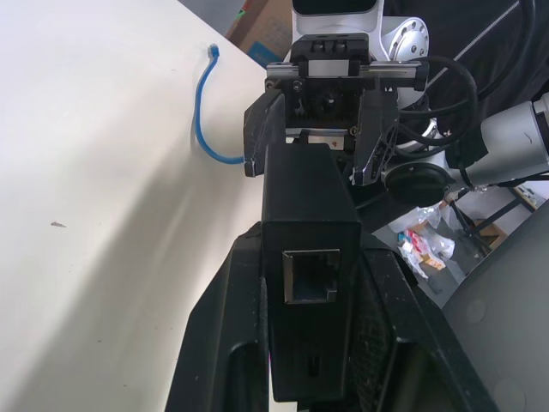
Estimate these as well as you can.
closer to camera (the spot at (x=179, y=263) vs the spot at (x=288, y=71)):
the spot at (x=288, y=71)
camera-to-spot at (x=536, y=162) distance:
11.5 inches
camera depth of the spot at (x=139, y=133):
11.7 inches
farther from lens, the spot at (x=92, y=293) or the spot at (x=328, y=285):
the spot at (x=92, y=293)
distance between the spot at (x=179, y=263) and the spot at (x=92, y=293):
2.5 inches
